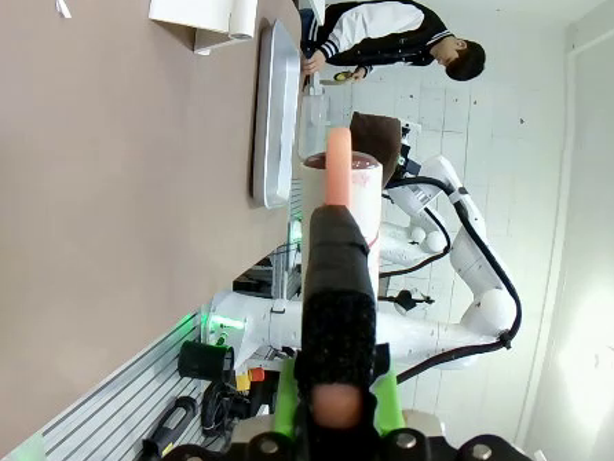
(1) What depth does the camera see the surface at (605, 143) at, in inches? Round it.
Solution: 114 inches
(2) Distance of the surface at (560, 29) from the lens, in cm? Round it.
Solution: 352 centimeters
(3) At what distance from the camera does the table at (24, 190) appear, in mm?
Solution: 293 millimeters
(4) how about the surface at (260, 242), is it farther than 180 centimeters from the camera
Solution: no
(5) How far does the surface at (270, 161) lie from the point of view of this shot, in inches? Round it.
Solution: 41 inches
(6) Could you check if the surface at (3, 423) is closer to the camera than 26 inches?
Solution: yes
